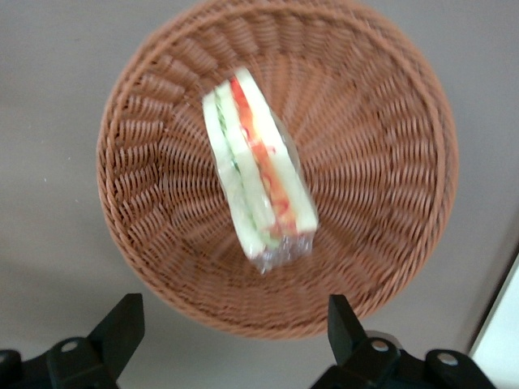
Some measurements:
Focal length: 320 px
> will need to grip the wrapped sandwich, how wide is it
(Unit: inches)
Something like 2.1 in.
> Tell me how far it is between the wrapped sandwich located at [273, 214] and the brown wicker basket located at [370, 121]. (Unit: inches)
My estimate is 5.8 in.
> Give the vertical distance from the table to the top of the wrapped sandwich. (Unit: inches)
It reaches 5.2 in.
